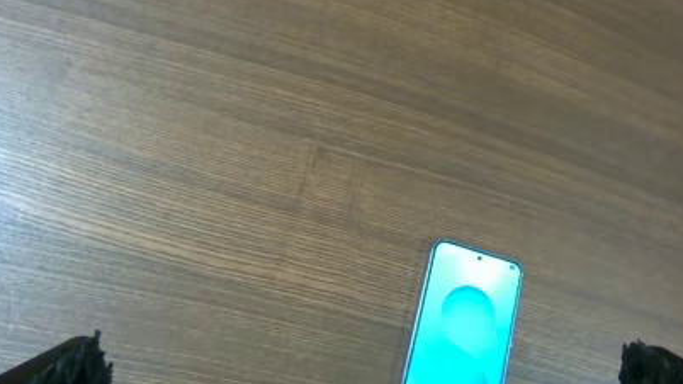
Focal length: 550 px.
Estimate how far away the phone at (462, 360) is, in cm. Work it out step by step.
Physical span ≈ 6.9 cm
Opposite edges: (410, 349), (505, 370)
Span in pixels = √((505 − 410)² + (370 − 349)²) = 97 px
Depth = focal length × physical span ÷ span in pixels = 550 × 6.9 ÷ 97 = 39.1 cm
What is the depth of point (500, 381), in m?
0.376
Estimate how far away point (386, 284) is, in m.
0.376
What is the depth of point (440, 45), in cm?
43.2
